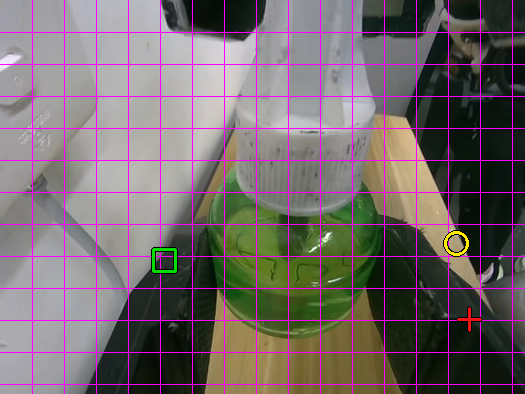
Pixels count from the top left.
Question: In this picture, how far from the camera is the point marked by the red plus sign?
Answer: roughly 5.6 cm

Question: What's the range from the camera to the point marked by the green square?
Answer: roughly 6.9 cm

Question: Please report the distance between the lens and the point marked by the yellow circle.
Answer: roughly 33.9 cm

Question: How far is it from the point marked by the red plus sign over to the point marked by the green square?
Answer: roughly 5.9 cm

